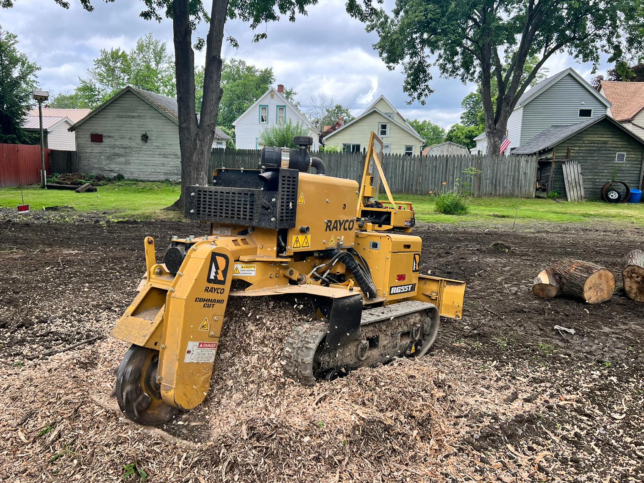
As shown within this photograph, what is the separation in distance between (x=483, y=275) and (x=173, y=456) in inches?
297

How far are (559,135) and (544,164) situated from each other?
2388 millimetres

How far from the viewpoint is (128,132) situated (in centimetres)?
3120

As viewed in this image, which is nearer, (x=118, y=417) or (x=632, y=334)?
(x=118, y=417)

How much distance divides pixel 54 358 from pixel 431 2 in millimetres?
27230

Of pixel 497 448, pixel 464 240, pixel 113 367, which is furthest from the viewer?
pixel 464 240

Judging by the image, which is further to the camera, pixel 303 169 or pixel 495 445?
pixel 303 169

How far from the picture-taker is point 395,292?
578 cm

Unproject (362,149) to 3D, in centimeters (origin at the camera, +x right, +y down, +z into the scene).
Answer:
(259, -584, 3201)

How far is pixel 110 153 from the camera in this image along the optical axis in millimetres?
31273

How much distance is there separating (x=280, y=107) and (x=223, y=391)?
48380 mm

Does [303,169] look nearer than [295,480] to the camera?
No

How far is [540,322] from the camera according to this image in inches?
282

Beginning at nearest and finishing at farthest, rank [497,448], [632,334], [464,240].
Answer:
1. [497,448]
2. [632,334]
3. [464,240]

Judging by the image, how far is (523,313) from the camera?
7538 mm

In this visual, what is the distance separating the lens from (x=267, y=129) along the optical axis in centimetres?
4309

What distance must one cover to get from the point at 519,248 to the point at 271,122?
40953 millimetres

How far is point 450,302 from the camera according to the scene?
630cm

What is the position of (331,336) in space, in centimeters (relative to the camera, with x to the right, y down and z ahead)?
(7, 76, 406)

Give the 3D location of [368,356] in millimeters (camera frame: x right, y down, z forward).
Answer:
(435, 1083, 4720)

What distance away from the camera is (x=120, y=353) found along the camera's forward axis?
203 inches

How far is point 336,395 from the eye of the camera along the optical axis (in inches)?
155

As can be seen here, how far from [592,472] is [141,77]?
231ft
